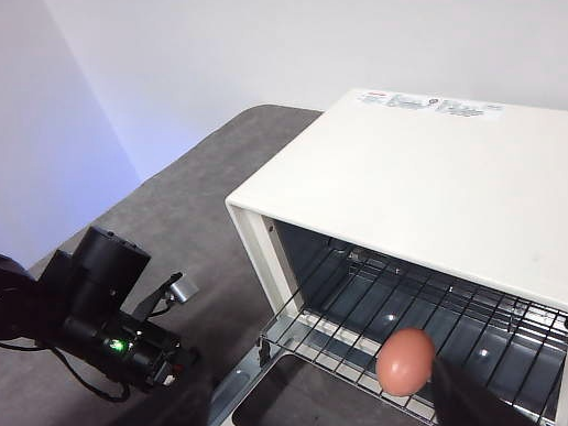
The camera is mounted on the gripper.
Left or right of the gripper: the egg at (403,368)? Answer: right
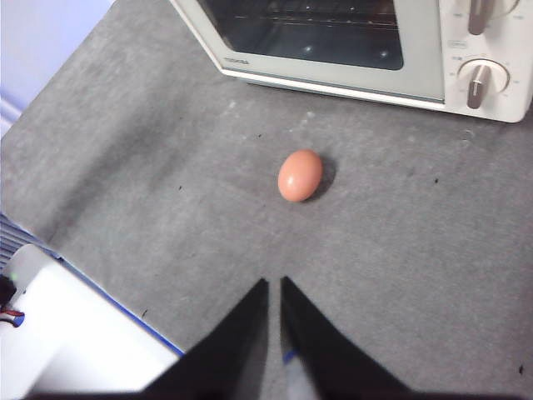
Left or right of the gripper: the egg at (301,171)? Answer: right
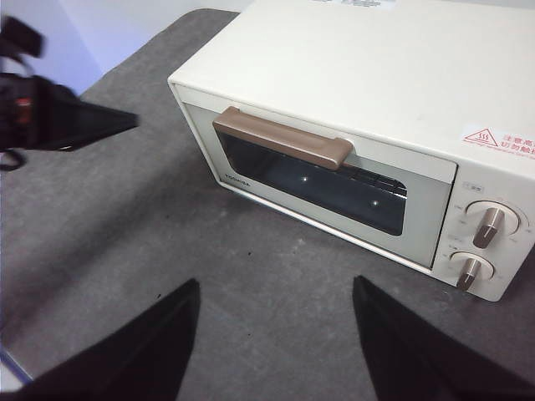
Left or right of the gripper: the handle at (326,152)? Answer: right
